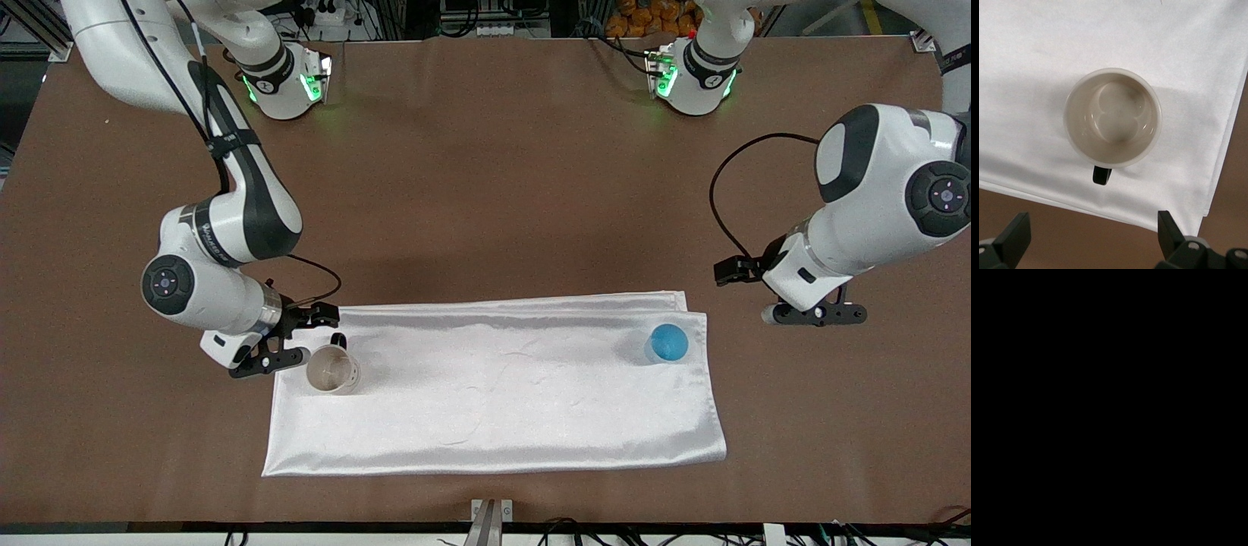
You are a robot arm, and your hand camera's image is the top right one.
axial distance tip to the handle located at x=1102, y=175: 0.084 m
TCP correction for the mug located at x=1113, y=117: right: 0.018 m / up: 0.068 m
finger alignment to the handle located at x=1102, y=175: right: 0.005 m / up: 0.005 m
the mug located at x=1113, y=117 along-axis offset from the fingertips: 0.134 m
